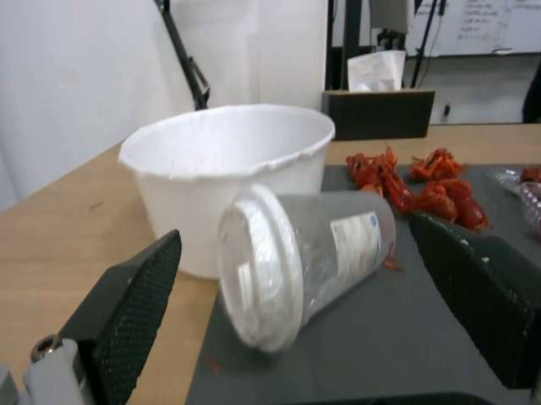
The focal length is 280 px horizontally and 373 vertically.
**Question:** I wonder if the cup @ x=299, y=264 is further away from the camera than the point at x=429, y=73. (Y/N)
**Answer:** N.

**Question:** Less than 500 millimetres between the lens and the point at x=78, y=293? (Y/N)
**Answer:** Y.

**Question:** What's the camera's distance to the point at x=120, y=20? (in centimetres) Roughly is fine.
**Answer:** 66

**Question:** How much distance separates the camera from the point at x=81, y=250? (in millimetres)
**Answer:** 323

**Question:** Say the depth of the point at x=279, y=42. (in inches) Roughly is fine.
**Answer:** 25

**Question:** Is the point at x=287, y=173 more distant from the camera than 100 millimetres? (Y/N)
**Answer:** Y.

